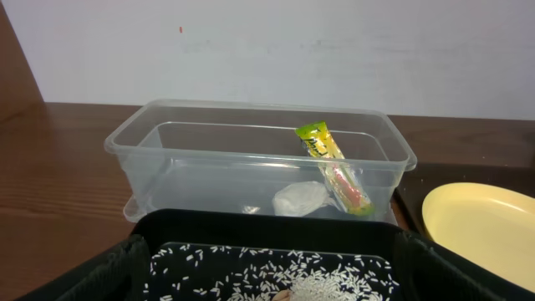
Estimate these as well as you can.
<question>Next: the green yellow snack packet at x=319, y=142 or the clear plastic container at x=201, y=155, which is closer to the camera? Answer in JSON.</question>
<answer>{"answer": "clear plastic container"}</answer>
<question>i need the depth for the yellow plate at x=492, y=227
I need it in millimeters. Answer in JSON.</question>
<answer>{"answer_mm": 318}</answer>
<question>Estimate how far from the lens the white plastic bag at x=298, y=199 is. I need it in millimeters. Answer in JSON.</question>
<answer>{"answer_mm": 308}</answer>
